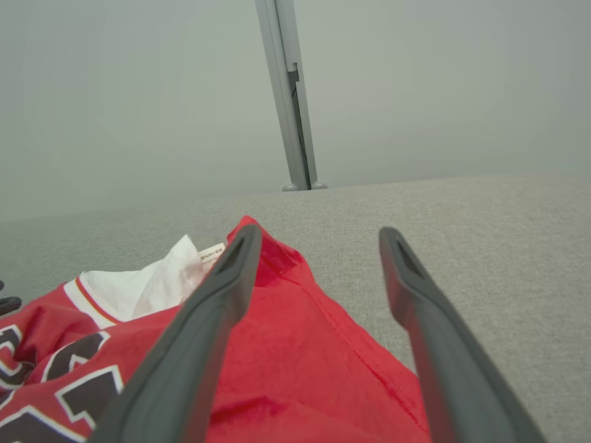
Pick the farther one: point column 474, row 102 or point column 106, row 221.
point column 474, row 102
Pick the farther one: point column 577, row 137 or point column 338, row 311.
point column 577, row 137
Pick the farther one: point column 279, row 378 or point column 279, row 66.
point column 279, row 66
Between point column 338, row 311 and point column 474, row 102, how far is it in m? Just the number.
0.548
What's the z-distance of point column 321, row 91 from the camera in m? Just the number.
0.592
Between point column 106, row 221 and point column 577, row 137, what's the distance in m? Just the number.
0.847
